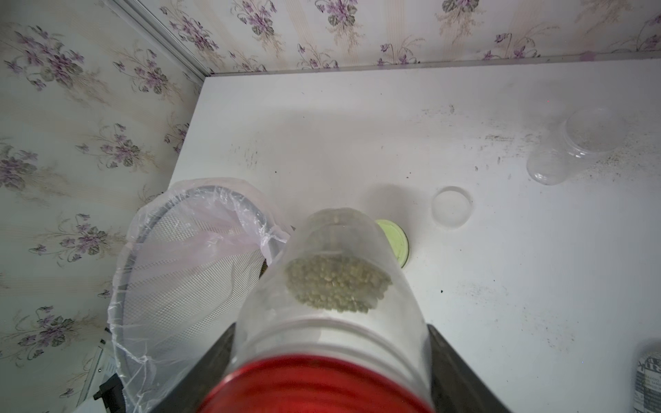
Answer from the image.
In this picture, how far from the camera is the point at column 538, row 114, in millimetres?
That's 427 mm.
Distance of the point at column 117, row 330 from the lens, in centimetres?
Estimated at 27.1 cm.
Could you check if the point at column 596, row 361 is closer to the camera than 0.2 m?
No
